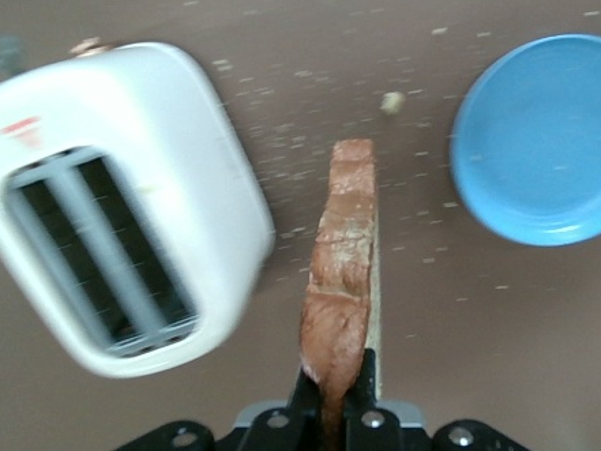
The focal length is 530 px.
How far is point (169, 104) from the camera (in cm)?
37.3
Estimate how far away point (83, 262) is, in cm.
35.2
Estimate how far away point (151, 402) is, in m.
0.580
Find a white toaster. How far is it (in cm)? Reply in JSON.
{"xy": [101, 172], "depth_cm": 34.4}
